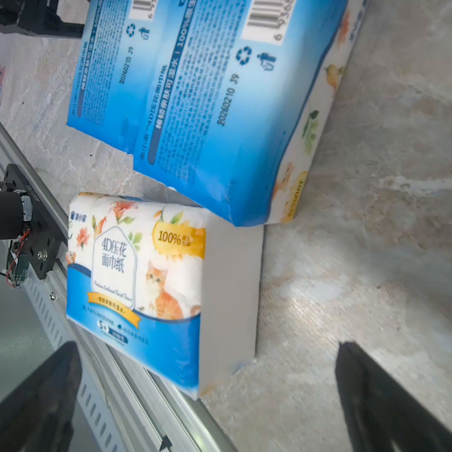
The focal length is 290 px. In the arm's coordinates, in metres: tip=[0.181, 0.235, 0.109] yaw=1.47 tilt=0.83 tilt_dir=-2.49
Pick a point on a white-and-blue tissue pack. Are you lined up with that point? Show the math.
White-and-blue tissue pack: pixel (222, 20)
Going straight down, the gripper lands at: (317, 298)
Offset right in the image ≈ -0.016 m
Offset up in the image ≈ 0.132 m
Image right, in the arm's axes = (cos(yaw), sin(yaw)) = (cos(1.47), sin(1.47)) = (0.101, 0.995)
Image up, in the arm's axes = (-sin(yaw), cos(yaw)) = (-0.995, 0.101)
Move = offset right × image right + offset up × image up = -0.016 × (0.101, 0.995) + 0.132 × (-0.995, 0.101) = (-0.133, -0.003) m
New position = tip + move = (0.181, 0.235) + (-0.133, -0.003) = (0.048, 0.232) m
Distance to move = √((-0.133)² + (-0.003)²) = 0.133 m
Lined up (within 0.02 m)? 0.133 ≥ 0.02, so no
